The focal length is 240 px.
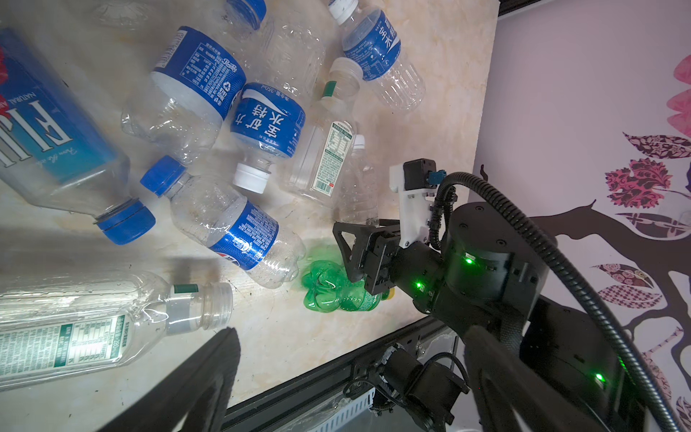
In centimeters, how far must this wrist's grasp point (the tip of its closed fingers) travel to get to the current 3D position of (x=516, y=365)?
5.6

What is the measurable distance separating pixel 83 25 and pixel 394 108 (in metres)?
0.343

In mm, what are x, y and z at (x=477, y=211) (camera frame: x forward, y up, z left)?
(199, -5, -105)

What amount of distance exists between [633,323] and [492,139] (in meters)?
0.437

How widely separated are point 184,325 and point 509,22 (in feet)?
2.797

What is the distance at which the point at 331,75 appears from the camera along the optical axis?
28.6 cm

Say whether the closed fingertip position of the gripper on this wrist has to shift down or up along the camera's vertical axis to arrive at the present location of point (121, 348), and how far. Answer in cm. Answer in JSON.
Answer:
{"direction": "down", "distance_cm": 4.8}

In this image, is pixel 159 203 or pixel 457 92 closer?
pixel 159 203

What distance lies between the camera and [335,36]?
31.1cm

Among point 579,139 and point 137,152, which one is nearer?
point 137,152

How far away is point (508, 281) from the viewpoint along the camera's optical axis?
0.177 metres

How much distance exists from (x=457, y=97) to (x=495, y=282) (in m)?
0.443

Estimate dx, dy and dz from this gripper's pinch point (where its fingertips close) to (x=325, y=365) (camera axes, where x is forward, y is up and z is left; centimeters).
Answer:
(29.8, -19.3, 3.8)

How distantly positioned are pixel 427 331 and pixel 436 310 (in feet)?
1.288

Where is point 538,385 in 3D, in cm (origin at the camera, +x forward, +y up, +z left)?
(6.6, -4.6, -5.2)

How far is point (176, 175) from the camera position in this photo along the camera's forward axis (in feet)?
0.655

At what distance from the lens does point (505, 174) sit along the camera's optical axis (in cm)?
61.0

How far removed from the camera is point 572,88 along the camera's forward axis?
51.1 cm

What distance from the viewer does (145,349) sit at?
0.192m

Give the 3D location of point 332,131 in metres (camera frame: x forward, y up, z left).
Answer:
(0.261, 0.075, 0.019)

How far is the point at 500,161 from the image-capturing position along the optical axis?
619 mm

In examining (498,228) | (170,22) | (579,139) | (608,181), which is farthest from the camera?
(579,139)

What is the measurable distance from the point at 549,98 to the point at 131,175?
29.44 inches

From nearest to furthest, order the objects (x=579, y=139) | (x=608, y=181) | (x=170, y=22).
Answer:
(x=170, y=22)
(x=608, y=181)
(x=579, y=139)

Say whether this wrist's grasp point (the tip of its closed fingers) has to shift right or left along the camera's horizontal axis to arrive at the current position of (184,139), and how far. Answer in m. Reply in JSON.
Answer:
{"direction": "left", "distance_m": 0.125}

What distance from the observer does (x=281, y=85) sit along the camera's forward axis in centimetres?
22.9

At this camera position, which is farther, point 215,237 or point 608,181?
point 608,181
